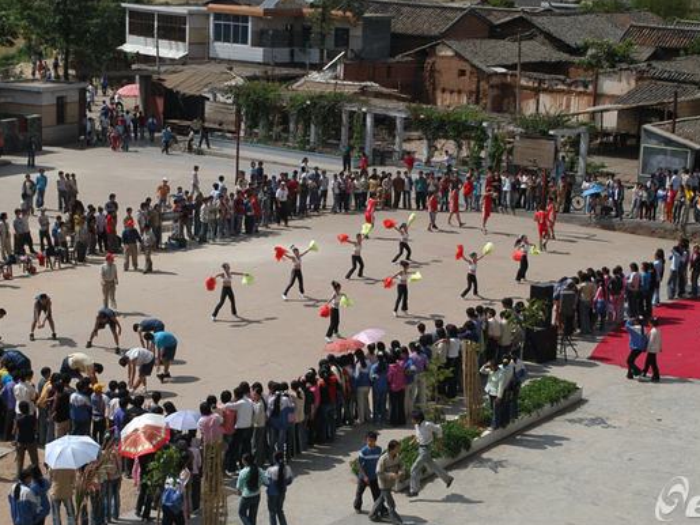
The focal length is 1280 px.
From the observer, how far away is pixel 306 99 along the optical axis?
1846 inches

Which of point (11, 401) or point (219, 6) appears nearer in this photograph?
point (11, 401)

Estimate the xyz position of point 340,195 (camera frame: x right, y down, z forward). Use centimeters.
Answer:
(-27, -192, 3673)

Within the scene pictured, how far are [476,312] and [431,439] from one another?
6.24 meters

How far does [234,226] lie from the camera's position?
33.2 m

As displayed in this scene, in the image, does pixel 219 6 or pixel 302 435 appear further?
pixel 219 6

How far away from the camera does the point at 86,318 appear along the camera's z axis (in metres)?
25.1

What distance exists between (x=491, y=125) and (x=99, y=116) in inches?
670

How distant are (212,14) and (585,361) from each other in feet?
135

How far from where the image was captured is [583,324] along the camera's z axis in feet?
83.5

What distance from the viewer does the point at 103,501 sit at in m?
16.0

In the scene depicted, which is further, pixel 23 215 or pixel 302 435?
pixel 23 215

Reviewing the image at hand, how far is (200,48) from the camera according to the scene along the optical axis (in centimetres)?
6204

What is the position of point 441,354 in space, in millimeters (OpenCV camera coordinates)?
(1501, 1512, 21138)

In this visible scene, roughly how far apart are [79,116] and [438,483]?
33.8 meters

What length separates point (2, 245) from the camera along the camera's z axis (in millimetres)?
29207

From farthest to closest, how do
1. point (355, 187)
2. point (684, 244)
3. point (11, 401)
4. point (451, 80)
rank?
point (451, 80)
point (355, 187)
point (684, 244)
point (11, 401)

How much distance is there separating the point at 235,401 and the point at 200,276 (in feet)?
38.0

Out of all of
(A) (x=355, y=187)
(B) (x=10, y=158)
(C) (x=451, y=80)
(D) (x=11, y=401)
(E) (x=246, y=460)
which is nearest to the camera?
(E) (x=246, y=460)

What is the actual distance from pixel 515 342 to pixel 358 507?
22.7ft

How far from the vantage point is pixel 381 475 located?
52.2 ft

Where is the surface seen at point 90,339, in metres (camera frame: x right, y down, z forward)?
(-4.68, 1.38, 23.17)

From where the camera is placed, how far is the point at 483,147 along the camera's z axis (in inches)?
1678
